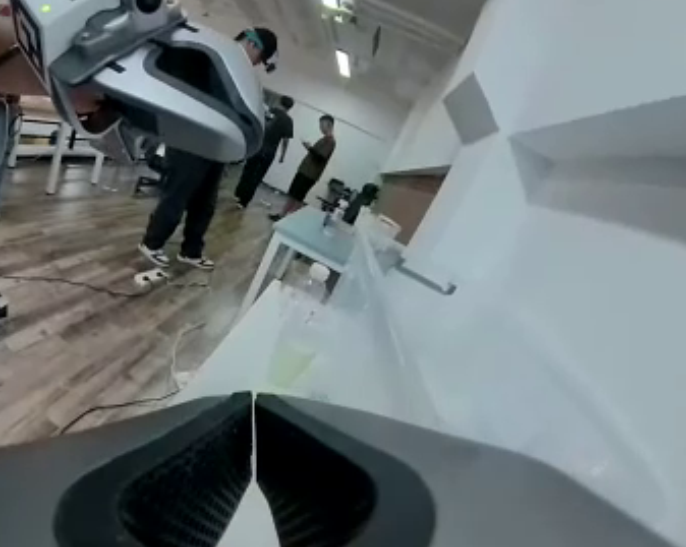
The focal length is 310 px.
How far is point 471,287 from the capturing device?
2.644 feet

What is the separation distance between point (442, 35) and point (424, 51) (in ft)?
3.941

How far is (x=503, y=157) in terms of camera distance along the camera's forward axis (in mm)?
902

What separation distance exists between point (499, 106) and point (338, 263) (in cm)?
95.3

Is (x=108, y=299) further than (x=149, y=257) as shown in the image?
No

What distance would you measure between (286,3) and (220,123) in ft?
18.167

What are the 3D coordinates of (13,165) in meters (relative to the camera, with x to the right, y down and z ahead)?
(-2.995, -1.021, 1.697)

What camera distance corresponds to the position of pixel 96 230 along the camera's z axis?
178.0 centimetres

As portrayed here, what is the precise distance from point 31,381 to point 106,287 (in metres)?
0.773

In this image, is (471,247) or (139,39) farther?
(471,247)

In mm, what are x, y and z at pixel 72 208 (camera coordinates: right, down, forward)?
(-2143, -525, 1813)

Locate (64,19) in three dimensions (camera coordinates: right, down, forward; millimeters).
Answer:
(-146, -148, 93)

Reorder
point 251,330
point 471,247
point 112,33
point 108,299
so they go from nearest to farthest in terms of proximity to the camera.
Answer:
point 112,33 → point 251,330 → point 471,247 → point 108,299

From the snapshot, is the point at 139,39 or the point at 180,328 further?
the point at 180,328

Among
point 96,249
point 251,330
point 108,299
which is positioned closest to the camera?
point 251,330

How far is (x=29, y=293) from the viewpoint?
1003 mm

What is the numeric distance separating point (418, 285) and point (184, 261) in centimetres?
192.1

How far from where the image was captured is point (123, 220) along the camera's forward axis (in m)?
2.132

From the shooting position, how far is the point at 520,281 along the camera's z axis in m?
0.830

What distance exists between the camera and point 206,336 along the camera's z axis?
158.0 centimetres

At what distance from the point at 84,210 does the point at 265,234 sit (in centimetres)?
210.6

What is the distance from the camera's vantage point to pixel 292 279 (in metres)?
0.780

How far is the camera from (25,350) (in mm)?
801
